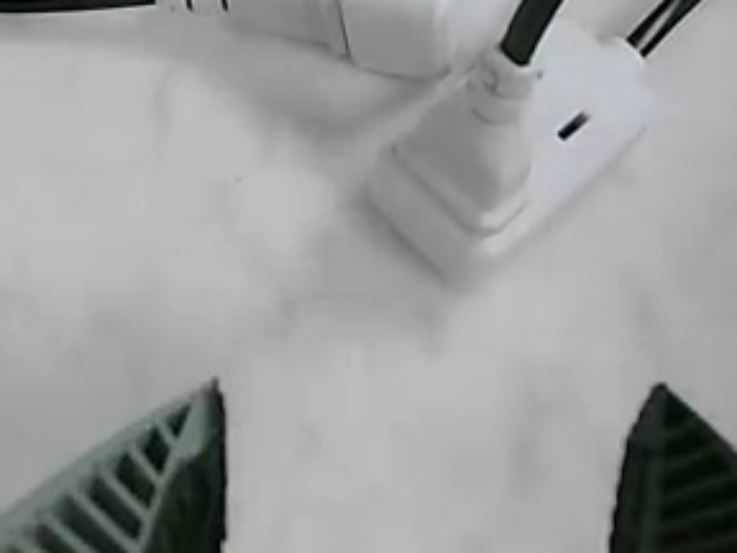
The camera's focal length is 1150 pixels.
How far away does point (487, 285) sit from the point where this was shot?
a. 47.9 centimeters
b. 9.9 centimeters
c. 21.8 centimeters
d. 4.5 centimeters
c. 21.8 centimeters
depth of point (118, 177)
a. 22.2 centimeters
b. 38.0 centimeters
a. 22.2 centimeters
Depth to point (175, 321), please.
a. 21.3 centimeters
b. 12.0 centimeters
a. 21.3 centimeters
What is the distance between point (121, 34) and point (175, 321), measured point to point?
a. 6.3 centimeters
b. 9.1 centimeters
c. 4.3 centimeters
a. 6.3 centimeters
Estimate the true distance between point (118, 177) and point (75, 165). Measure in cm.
0.9 centimeters
